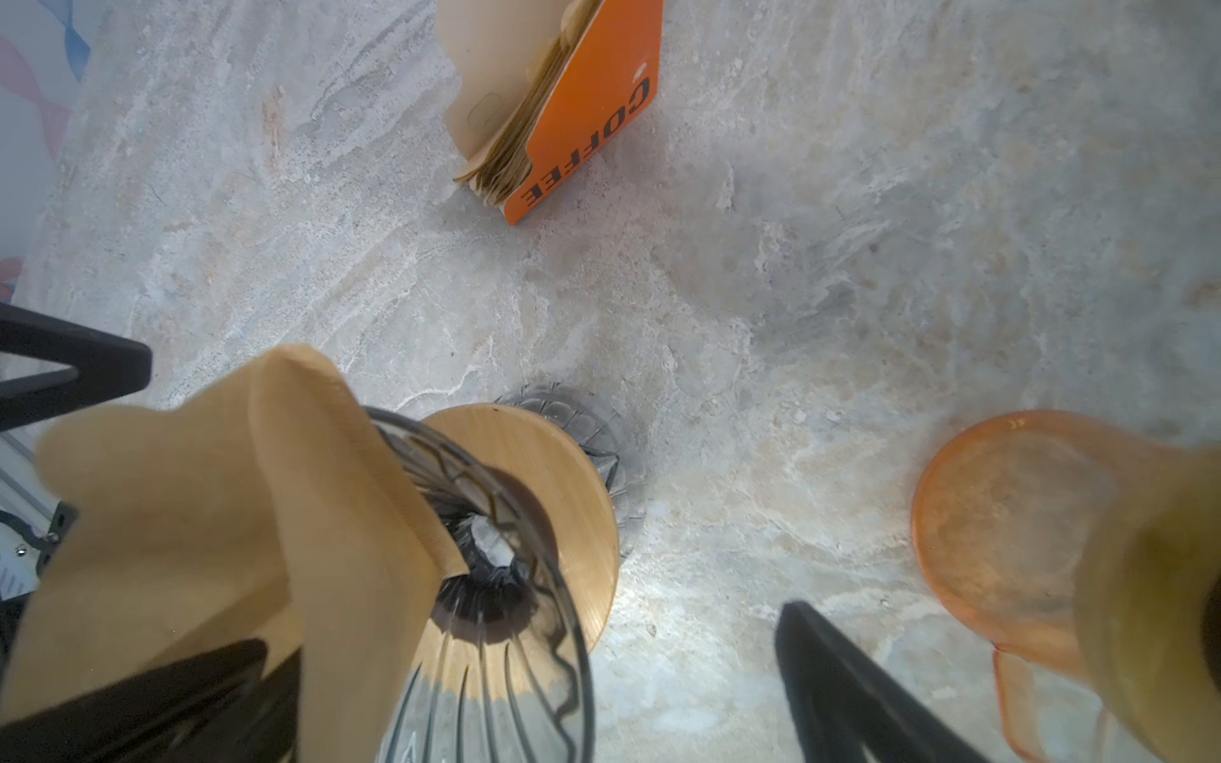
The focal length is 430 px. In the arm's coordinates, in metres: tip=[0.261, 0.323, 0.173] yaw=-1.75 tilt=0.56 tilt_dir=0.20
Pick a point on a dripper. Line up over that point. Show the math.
Dripper: pixel (503, 660)
Where the gripper would land: (573, 625)
Error right in the image ≈ -0.037 m
Error up in the image ≈ -0.038 m
Image right, in the arm's axes = (cos(yaw), sin(yaw)) = (cos(-1.75), sin(-1.75)) = (-0.178, -0.984)
Image up, in the arm's axes = (-sin(yaw), cos(yaw)) = (0.984, -0.178)
Move = error right × image right + error up × image up = -0.037 × (-0.178, -0.984) + (-0.038) × (0.984, -0.178) = (-0.031, 0.043) m
Goal = tip + move = (0.261, 0.323) + (-0.031, 0.043) = (0.230, 0.366) m
Distance to move = √((-0.031)² + 0.043²) = 0.053 m
Lined up already (within 0.02 m)? 0.053 ≥ 0.02, so no
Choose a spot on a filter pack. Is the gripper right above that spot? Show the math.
Filter pack: pixel (580, 112)
Where the gripper would land: (573, 625)
Error right in the image ≈ -0.017 m
Error up in the image ≈ 0.174 m
Image right, in the arm's axes = (cos(yaw), sin(yaw)) = (cos(-1.75), sin(-1.75)) = (-0.178, -0.984)
Image up, in the arm's axes = (-sin(yaw), cos(yaw)) = (0.984, -0.178)
Move = error right × image right + error up × image up = -0.017 × (-0.178, -0.984) + 0.174 × (0.984, -0.178) = (0.174, -0.014) m
Goal = tip + move = (0.261, 0.323) + (0.174, -0.014) = (0.435, 0.309) m
Distance to move = √(0.174² + (-0.014)²) = 0.175 m
Lined up (within 0.02 m)? 0.175 ≥ 0.02, so no
